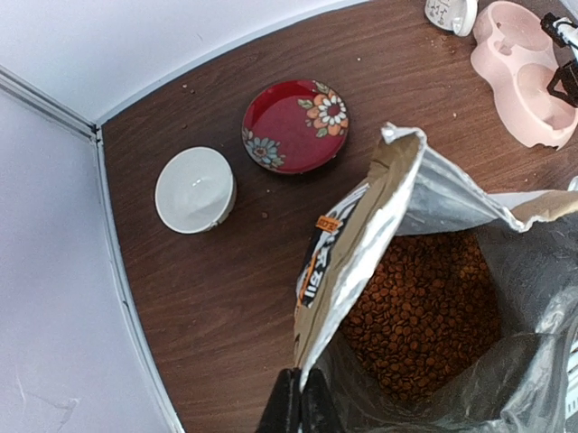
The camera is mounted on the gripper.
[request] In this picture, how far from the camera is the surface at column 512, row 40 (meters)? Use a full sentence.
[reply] The image puts the surface at column 512, row 40 at a depth of 0.401 metres.
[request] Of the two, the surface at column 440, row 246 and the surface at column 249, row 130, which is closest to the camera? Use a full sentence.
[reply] Between the surface at column 440, row 246 and the surface at column 249, row 130, the one closer to the camera is the surface at column 440, row 246.
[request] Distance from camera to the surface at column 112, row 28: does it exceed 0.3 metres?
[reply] Yes
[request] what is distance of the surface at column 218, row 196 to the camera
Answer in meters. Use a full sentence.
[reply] The surface at column 218, row 196 is at a depth of 0.428 metres.
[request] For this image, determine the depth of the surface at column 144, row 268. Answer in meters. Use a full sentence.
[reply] Along the camera's viewing axis, the surface at column 144, row 268 is 0.446 metres out.
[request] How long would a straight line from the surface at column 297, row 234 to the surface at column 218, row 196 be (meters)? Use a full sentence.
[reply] The segment joining the surface at column 297, row 234 and the surface at column 218, row 196 has a length of 0.127 metres.
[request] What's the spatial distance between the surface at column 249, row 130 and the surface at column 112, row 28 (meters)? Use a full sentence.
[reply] A straight line from the surface at column 249, row 130 to the surface at column 112, row 28 would be 0.303 metres long.
